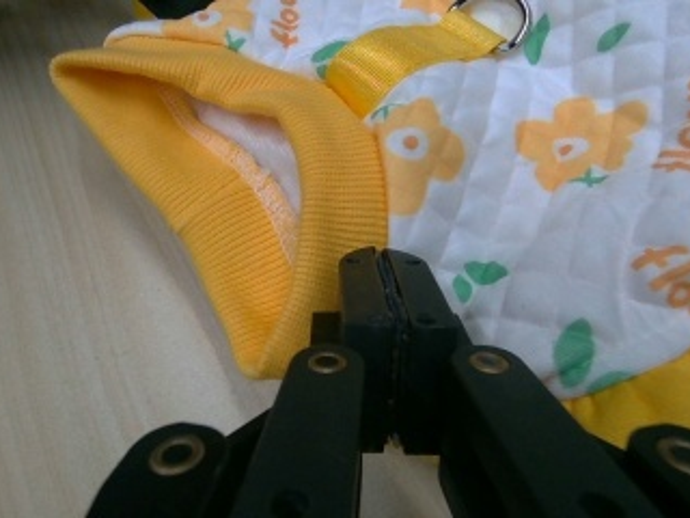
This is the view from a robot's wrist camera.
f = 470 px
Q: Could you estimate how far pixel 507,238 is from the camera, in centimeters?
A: Pixel 507,238 sits about 10.3 cm away.
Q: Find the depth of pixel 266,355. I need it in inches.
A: The camera is 3.7 in from pixel 266,355.
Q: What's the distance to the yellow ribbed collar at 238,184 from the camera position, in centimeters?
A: I'd estimate 10.4 cm.
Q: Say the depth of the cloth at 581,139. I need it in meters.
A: 0.129 m, roughly.
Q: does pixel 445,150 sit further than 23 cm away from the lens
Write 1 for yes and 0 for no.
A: 0
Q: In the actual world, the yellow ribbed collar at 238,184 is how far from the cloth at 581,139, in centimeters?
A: ~9.3 cm
